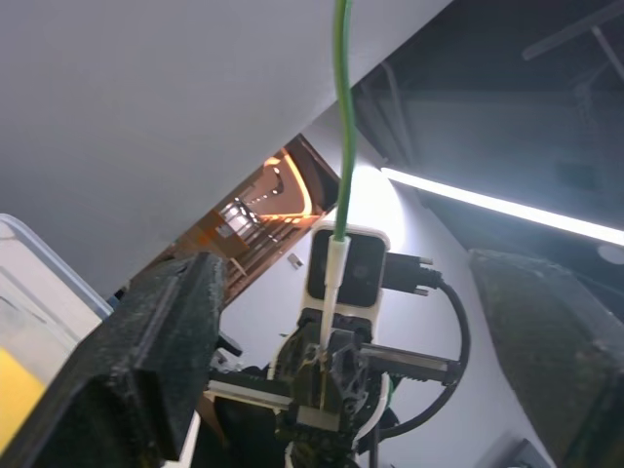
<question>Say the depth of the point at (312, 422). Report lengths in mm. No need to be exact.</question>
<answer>161 millimetres</answer>
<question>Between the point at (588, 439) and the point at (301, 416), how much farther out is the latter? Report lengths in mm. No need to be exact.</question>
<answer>100 millimetres</answer>
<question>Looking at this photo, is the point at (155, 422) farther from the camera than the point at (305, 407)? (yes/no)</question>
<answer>no</answer>
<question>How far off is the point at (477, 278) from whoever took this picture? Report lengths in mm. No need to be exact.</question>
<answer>105 millimetres</answer>
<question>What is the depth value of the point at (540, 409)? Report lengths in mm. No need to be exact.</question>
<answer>76 millimetres</answer>
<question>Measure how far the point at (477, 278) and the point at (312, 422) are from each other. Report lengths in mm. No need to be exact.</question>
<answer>98 millimetres</answer>
